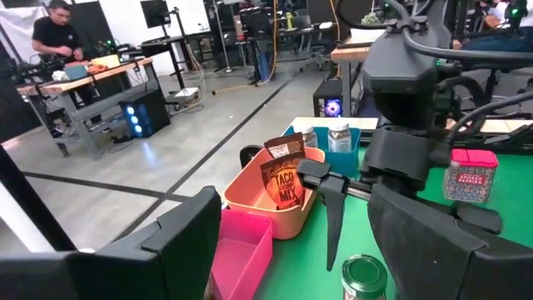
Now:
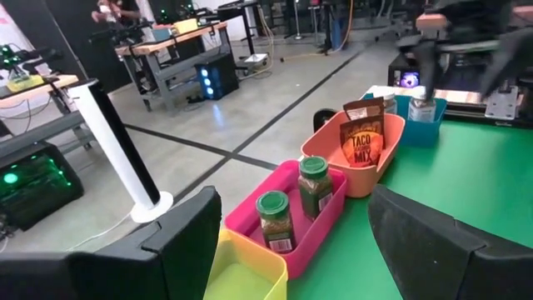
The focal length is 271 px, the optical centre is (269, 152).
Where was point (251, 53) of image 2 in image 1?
[182, 88]
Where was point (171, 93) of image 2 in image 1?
[92, 134]
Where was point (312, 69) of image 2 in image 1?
[244, 100]
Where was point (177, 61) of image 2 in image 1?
[98, 99]
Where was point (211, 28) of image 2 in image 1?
[135, 64]
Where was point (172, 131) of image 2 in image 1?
[95, 176]
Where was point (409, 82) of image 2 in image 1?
[332, 108]
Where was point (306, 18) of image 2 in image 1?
[234, 52]
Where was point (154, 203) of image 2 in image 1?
hidden
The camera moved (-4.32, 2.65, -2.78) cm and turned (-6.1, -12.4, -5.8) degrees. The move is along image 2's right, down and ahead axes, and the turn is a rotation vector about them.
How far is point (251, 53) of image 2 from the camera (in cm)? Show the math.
Match in image 1: (182, 88)
Lens distortion: small
With the camera's turn undone = (182, 88) rotated by (6.1, 12.4, 5.8) degrees = (250, 54)
Disparity in x = 250 − 251 = -1 px, too small to triangulate
Estimated depth ≈ 488.5 cm
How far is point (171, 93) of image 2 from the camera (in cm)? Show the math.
Match in image 1: (92, 134)
Lens distortion: small
With the camera's turn undone = (92, 134) rotated by (6.1, 12.4, 5.8) degrees = (168, 95)
Disparity in x = 168 − 171 = -3 px, too small to triangulate
Estimated depth ≈ 348.2 cm
